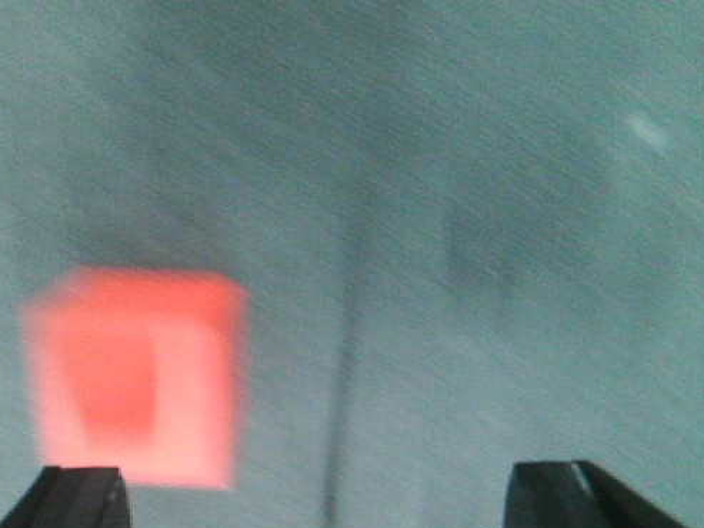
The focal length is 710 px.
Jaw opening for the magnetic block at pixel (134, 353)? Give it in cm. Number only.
5.1
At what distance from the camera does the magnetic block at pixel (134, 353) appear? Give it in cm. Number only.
15.6
